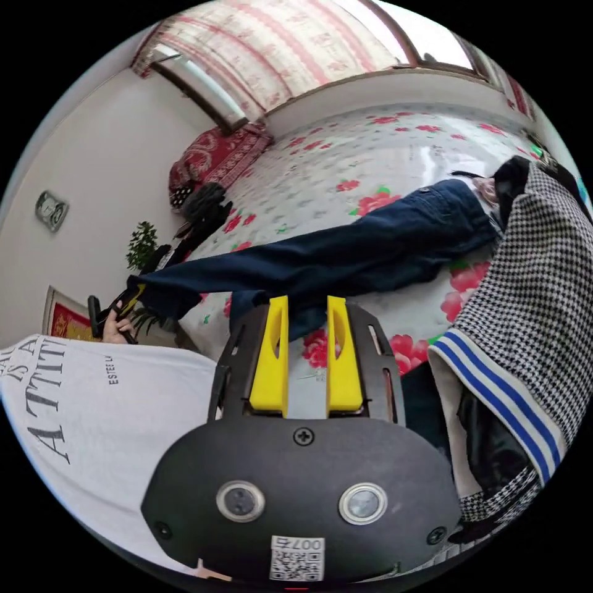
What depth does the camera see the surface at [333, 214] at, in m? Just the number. 0.610
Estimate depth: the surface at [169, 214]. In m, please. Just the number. 1.754
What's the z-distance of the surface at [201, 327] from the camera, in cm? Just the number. 73.9
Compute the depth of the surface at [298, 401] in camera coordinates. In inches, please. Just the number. 15.3
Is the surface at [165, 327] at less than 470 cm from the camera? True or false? true
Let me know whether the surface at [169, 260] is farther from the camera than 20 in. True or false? true
